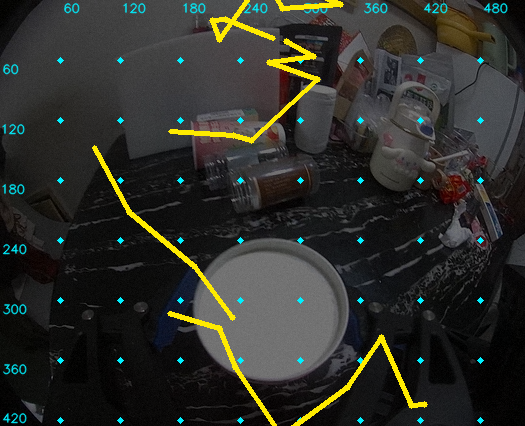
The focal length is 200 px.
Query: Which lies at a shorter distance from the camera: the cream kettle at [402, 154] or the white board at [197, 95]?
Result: cream kettle
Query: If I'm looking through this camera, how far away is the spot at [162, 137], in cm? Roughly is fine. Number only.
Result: 39
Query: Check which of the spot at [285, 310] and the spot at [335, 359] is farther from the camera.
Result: spot at [335, 359]
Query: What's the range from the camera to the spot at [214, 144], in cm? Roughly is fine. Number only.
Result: 31
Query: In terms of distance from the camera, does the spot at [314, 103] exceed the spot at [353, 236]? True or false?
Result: true
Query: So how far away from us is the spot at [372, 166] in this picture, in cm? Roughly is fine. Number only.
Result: 33
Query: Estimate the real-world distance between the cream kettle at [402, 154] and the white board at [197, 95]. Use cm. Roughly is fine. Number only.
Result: 39
